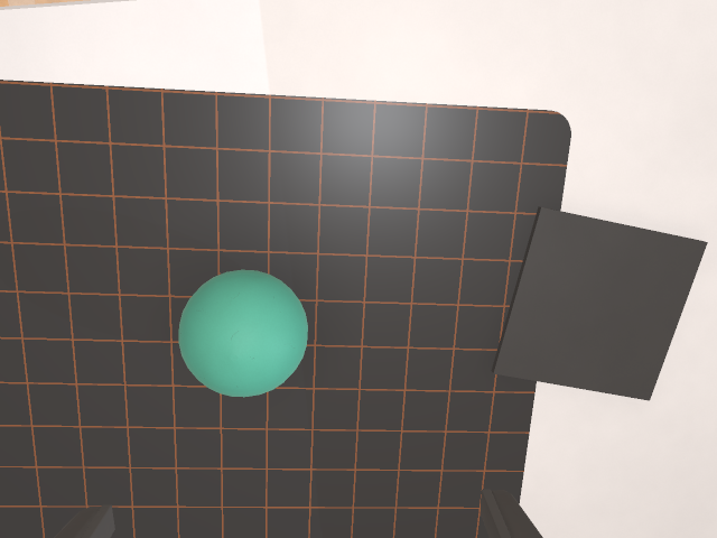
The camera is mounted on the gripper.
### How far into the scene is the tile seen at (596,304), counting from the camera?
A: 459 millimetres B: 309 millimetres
B

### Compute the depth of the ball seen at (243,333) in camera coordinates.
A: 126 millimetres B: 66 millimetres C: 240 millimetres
C

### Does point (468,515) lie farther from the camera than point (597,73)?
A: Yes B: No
A

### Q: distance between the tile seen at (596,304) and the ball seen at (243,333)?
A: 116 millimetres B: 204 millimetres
B

